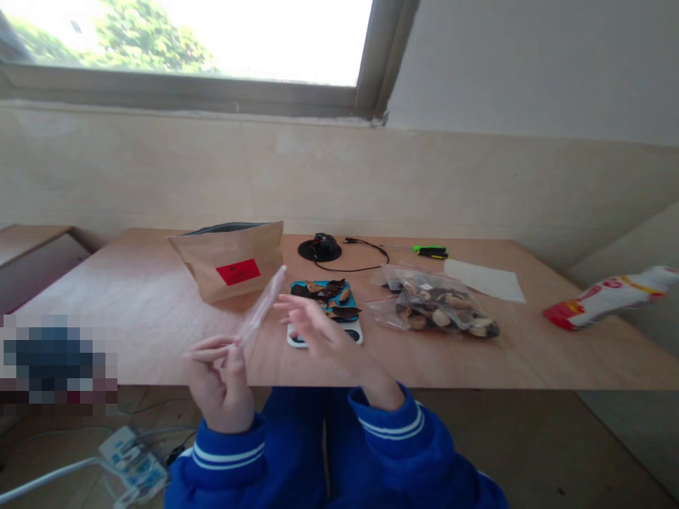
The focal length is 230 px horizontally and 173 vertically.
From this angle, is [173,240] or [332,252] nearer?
[173,240]

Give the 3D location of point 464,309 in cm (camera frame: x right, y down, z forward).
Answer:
(21.8, 13.2, 43.1)

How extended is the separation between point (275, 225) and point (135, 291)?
1.233 feet

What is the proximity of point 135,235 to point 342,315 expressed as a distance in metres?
0.689

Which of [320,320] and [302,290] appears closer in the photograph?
[320,320]

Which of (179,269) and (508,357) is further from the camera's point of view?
(179,269)

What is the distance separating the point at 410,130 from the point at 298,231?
0.431 metres

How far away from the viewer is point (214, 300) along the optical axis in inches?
16.90

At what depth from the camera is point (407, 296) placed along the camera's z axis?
433mm

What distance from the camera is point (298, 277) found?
1.709 ft

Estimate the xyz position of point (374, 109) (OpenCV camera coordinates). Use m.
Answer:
(0.069, -0.397, 0.480)

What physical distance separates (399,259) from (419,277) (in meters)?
0.172

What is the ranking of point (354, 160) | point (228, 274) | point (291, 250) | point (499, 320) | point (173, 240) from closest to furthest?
point (173, 240) < point (228, 274) < point (499, 320) < point (354, 160) < point (291, 250)

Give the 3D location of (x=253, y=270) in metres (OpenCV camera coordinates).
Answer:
(-0.160, 0.039, 0.402)

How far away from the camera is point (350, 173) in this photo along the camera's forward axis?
57.8 centimetres

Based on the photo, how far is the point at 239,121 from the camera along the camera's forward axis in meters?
0.459

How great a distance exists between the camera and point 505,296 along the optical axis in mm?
563

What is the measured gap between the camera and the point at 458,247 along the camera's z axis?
0.718 m

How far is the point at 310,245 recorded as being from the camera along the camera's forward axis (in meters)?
0.632

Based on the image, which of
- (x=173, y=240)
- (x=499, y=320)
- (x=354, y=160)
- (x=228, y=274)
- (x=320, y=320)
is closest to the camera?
(x=320, y=320)

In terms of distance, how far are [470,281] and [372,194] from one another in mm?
385

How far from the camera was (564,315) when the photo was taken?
490mm

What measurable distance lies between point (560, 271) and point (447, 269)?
0.487 meters
